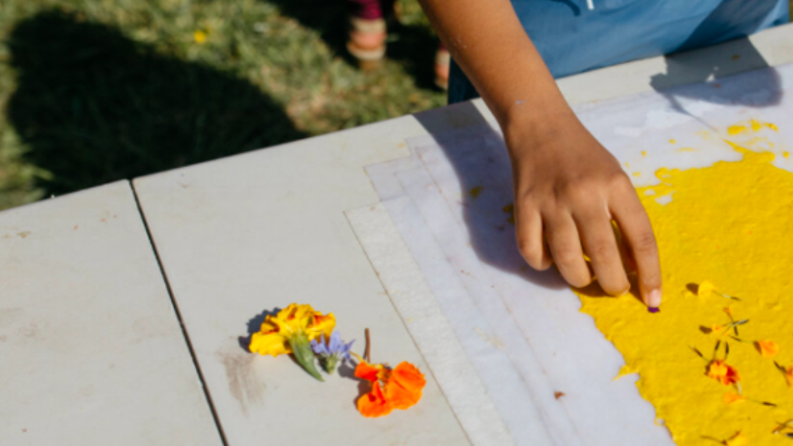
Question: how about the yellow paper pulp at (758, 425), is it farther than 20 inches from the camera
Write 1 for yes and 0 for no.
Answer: 1

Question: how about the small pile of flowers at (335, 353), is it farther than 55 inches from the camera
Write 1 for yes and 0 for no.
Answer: 0

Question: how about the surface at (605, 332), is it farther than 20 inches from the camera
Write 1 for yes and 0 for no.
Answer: 1

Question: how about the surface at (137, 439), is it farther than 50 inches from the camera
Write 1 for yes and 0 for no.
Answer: 0

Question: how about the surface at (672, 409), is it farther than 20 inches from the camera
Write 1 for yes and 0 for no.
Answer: 1

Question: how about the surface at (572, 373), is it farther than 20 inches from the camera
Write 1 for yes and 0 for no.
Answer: 1

